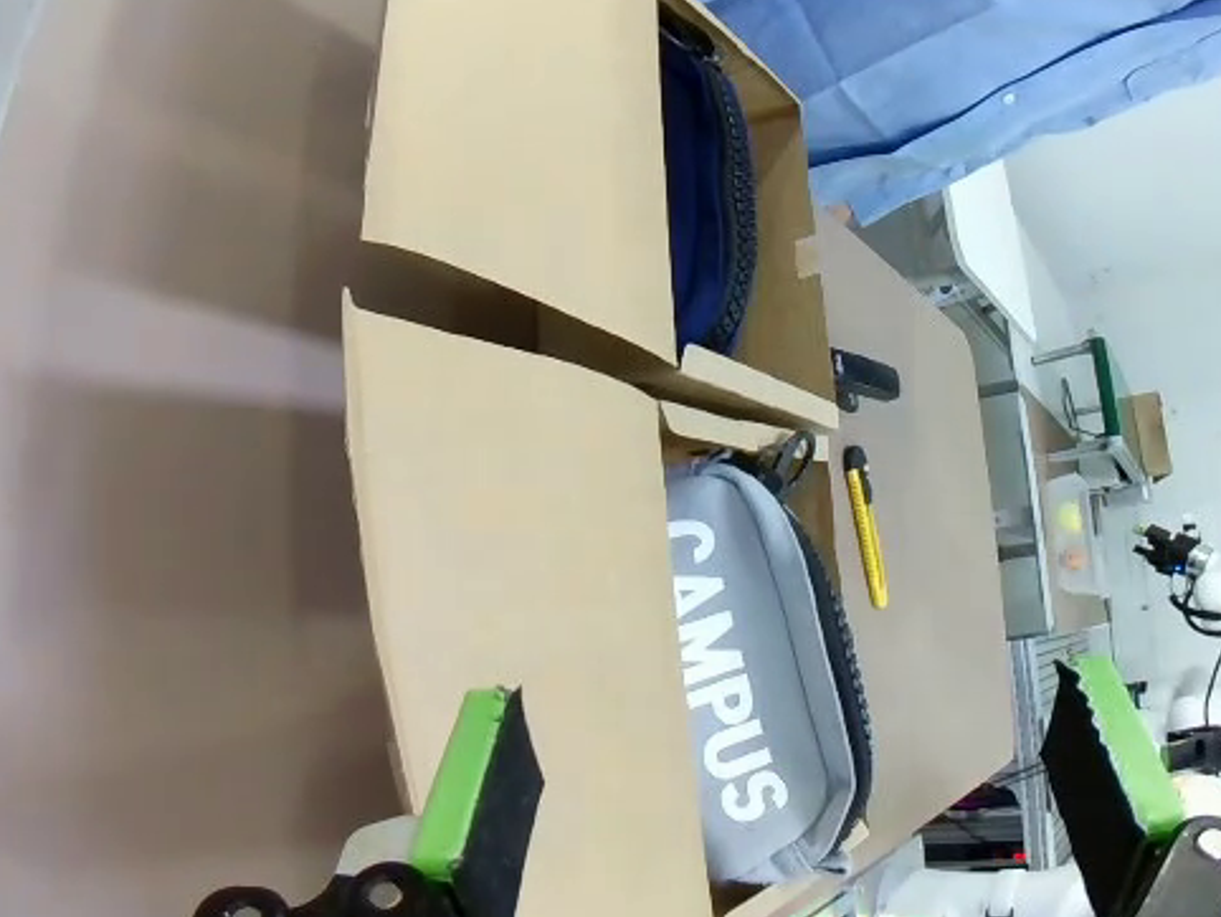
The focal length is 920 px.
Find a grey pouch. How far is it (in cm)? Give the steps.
Position in the image: (748, 680)
Edge pixels: (744, 468), (798, 875)
Span in the image = √((798 - 744)² + (875 - 468)²) = 411 px
Real span ≈ 18.6 cm
Distance from the camera = focal length · real span / span in the image = 920 · 18.6 / 411 = 41.6 cm
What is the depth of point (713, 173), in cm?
48.4
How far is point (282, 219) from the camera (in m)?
0.327
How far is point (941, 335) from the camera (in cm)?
113.1
